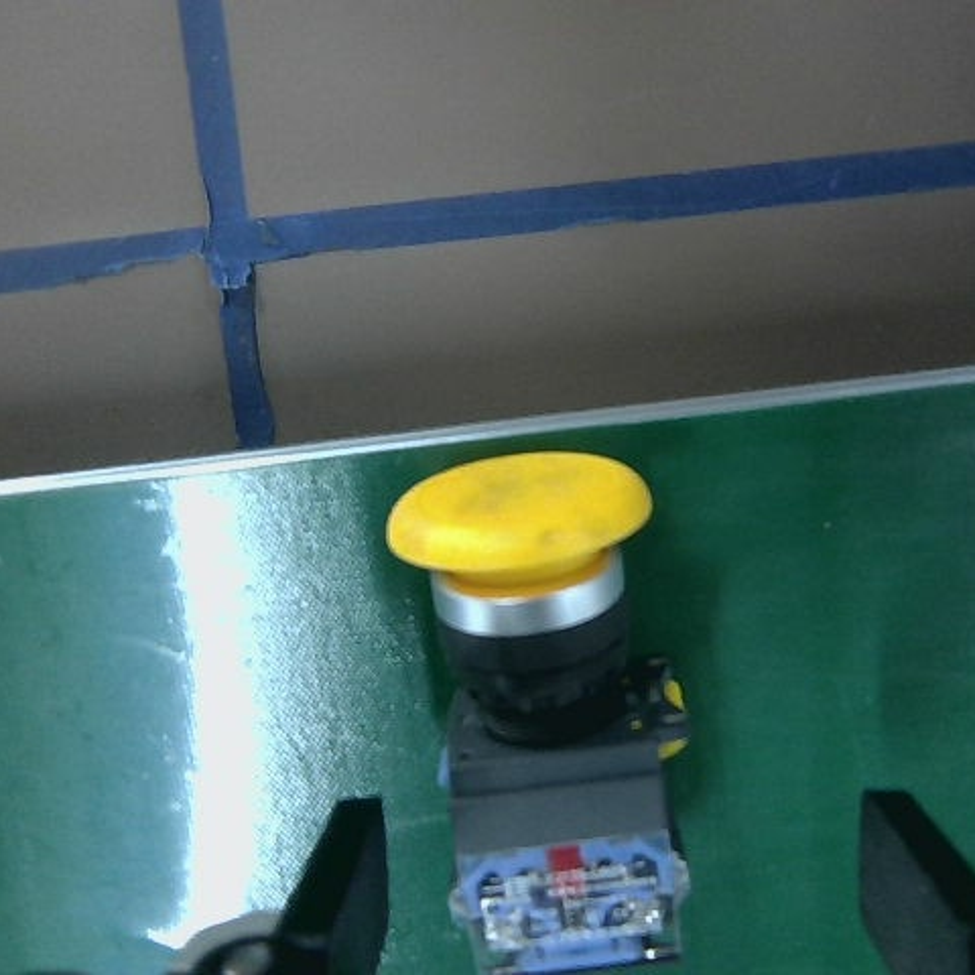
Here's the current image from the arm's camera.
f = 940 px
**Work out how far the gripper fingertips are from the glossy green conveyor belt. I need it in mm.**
My estimate: 68 mm.

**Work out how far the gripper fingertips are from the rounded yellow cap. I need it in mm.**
My estimate: 59 mm.

